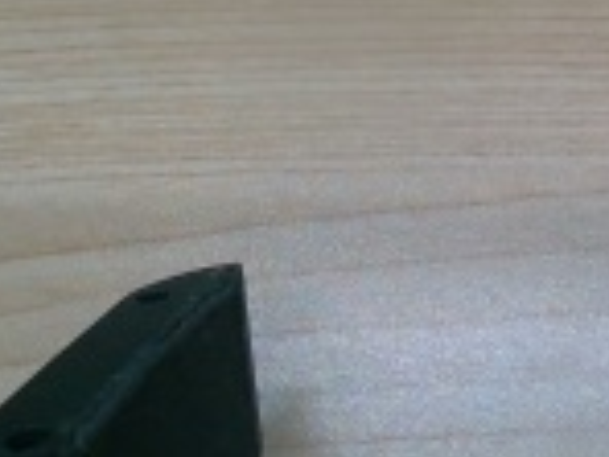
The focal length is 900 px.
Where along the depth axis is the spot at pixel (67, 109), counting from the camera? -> approximately 13.8 centimetres
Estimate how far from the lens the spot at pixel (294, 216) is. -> approximately 12.1 centimetres
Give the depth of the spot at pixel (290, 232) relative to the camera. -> approximately 12.0 centimetres
